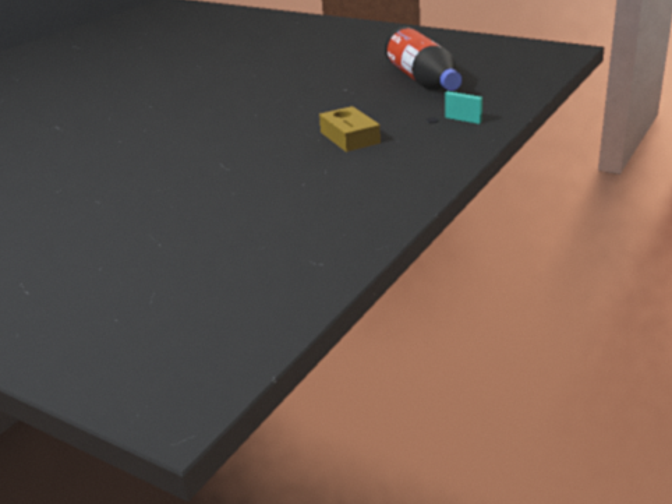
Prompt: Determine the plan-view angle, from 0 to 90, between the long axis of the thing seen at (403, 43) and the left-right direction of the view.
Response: 72°.

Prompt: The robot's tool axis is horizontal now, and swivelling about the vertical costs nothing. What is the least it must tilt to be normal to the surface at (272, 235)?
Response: 90°.

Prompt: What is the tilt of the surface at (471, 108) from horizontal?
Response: 90°.

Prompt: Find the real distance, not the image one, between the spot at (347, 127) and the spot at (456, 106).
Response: 177 mm.

